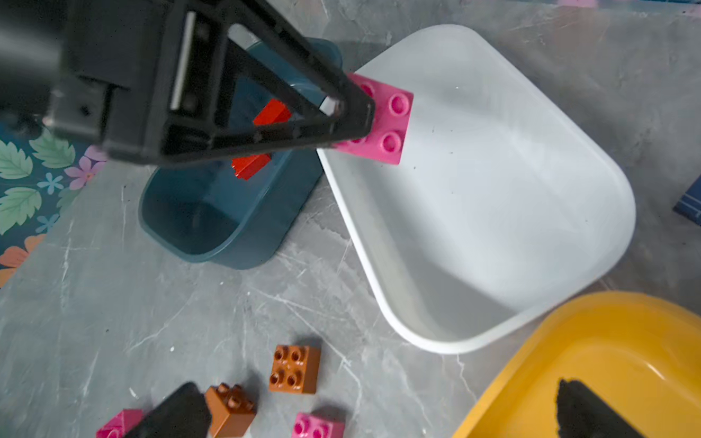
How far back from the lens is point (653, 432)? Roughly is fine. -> Approximately 20 cm
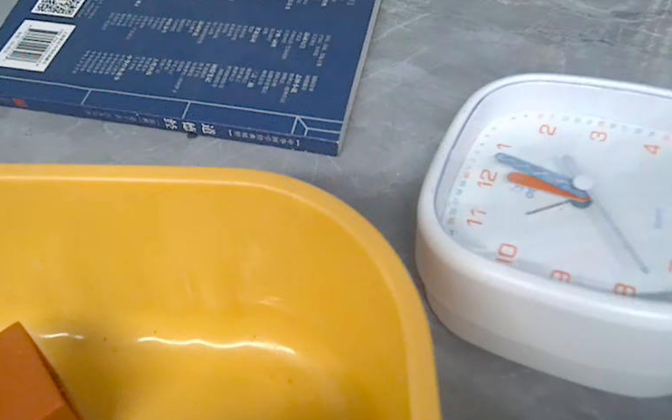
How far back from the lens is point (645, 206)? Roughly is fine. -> Approximately 18 cm
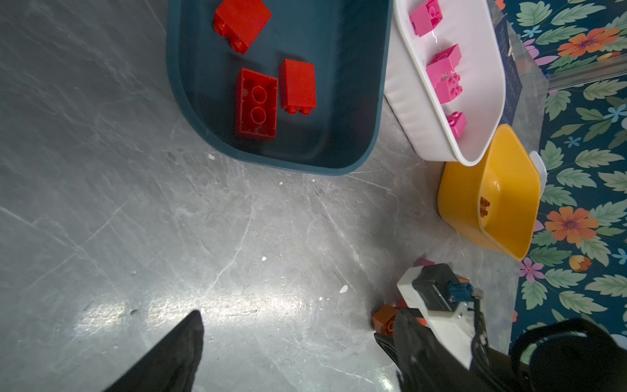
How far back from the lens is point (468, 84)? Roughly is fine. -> Approximately 34 cm
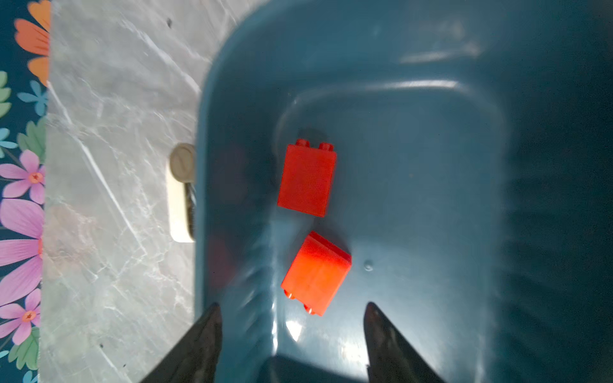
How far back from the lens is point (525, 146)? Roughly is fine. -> Approximately 10 cm
